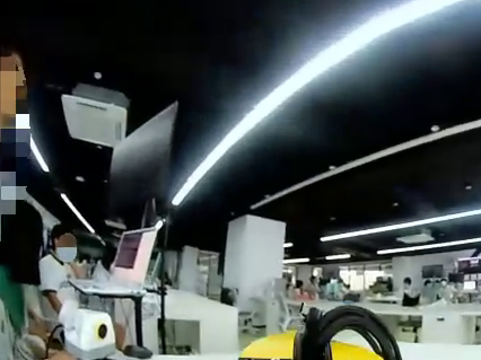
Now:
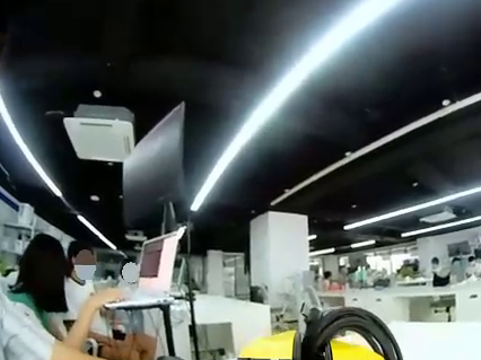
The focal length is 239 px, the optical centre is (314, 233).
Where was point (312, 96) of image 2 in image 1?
[305, 106]
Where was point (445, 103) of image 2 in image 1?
[434, 128]
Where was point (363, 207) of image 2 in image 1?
[341, 220]
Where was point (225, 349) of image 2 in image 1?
[191, 346]
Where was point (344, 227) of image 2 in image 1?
[321, 238]
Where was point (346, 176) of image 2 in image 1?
[328, 189]
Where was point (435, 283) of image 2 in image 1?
[404, 303]
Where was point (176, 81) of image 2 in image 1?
[176, 74]
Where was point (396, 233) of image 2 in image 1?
[372, 249]
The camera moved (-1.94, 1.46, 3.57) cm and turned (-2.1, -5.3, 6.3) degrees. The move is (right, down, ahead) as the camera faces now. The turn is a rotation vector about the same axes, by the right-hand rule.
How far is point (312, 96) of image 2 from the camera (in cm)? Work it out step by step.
Match in image 1: (305, 106)
Lens distortion: too large to triangulate
Depth by eye ≈ 240.4 cm
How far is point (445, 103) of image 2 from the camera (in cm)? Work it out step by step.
Match in image 1: (434, 128)
Lens distortion: too large to triangulate
Depth by eye ≈ 226.0 cm
